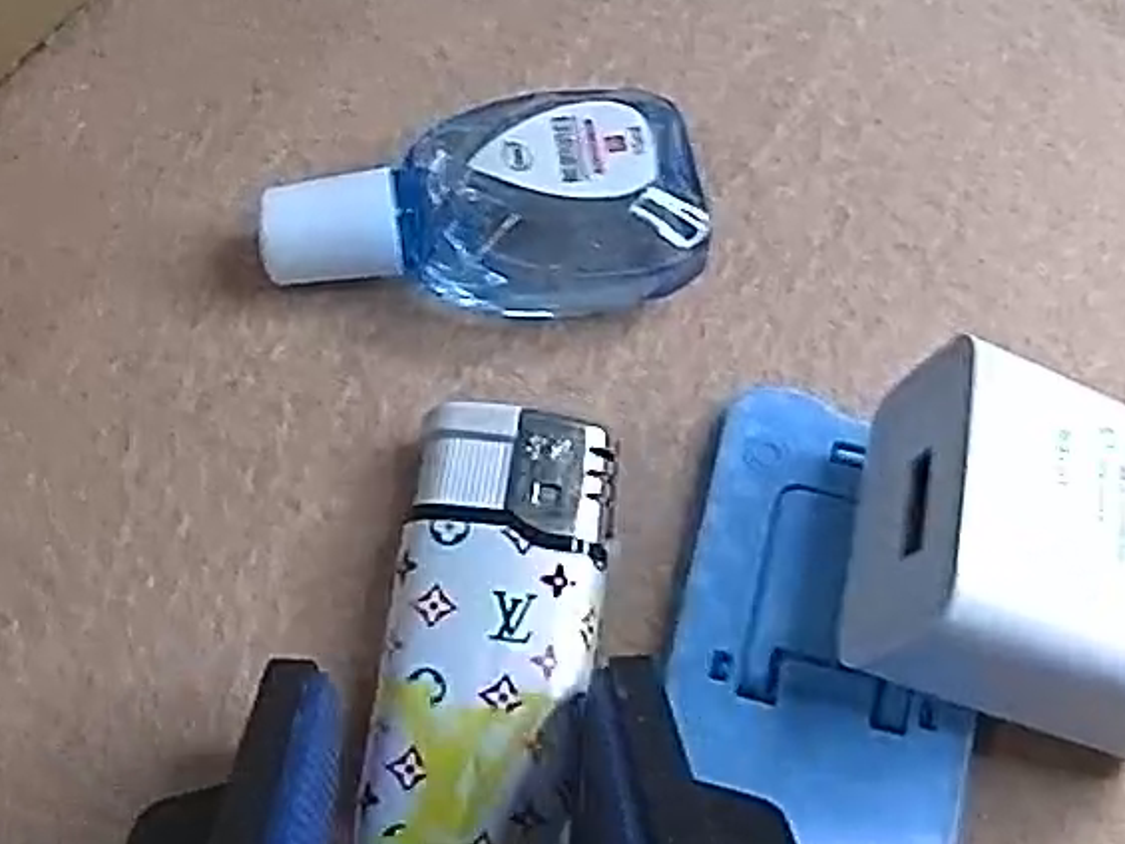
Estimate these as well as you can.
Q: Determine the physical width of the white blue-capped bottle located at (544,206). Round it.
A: around 0.03 m
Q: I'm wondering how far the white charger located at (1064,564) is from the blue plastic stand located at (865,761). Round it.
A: around 0.03 m
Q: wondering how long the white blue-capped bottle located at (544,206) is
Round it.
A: around 0.06 m
